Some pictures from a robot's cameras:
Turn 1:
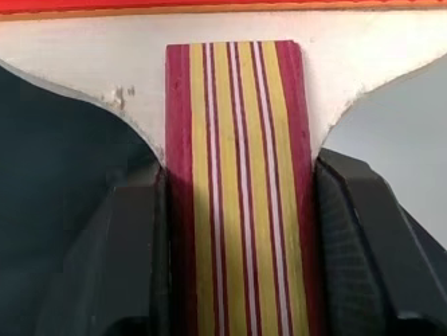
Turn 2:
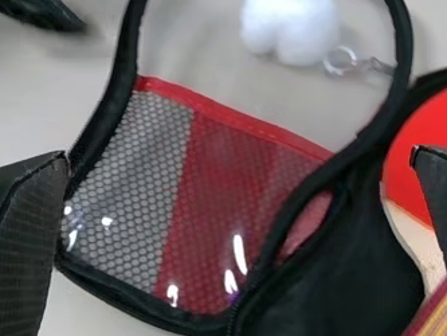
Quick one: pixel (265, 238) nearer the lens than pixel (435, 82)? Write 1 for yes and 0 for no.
1
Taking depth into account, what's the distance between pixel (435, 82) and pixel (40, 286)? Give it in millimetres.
They're about 295 millimetres apart.
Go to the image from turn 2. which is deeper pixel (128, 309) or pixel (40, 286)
Pixel (128, 309) is further away.
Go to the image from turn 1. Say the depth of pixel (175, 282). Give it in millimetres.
About 80 millimetres from the camera.
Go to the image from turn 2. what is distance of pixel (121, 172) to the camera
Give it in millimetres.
Approximately 286 millimetres.
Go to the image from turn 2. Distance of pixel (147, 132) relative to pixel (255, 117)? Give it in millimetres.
Roughly 65 millimetres in a straight line.
